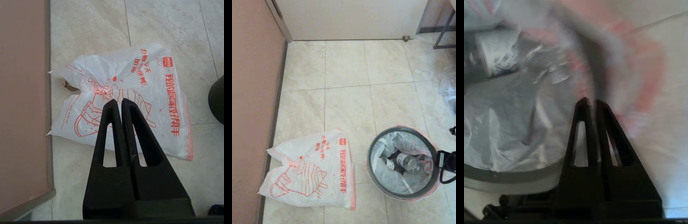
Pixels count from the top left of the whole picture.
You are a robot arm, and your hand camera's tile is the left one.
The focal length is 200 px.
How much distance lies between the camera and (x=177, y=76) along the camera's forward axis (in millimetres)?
777

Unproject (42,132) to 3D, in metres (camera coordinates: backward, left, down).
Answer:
(-0.582, 0.201, 0.059)

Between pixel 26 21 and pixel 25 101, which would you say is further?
pixel 26 21

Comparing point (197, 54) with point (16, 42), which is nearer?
point (16, 42)

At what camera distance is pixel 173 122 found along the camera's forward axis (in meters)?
0.67

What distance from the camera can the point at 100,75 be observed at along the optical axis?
1.921 ft

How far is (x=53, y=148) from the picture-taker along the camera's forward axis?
66.7 centimetres

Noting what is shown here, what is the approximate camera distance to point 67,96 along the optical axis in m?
0.72

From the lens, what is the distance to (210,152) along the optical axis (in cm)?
68.9

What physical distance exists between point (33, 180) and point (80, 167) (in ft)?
0.59

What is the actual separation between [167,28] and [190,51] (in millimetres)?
137

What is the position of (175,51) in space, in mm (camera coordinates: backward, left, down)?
(-818, -249, -239)

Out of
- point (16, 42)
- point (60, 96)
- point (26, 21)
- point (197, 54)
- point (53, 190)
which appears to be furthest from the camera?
point (197, 54)

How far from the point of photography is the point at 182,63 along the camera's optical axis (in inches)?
31.59

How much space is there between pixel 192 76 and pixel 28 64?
58.1 cm

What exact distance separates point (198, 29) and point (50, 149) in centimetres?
75.7

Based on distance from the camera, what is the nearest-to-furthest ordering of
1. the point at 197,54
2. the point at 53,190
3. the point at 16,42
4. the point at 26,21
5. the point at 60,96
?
the point at 16,42 → the point at 26,21 → the point at 53,190 → the point at 60,96 → the point at 197,54

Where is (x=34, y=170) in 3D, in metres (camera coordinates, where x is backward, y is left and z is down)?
(-0.508, 0.196, 0.149)

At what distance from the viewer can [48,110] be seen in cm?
64.9

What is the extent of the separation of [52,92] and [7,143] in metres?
0.35

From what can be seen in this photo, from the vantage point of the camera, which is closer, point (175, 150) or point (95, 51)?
point (175, 150)

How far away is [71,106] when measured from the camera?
21.01 inches

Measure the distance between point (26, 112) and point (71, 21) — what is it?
49.8cm
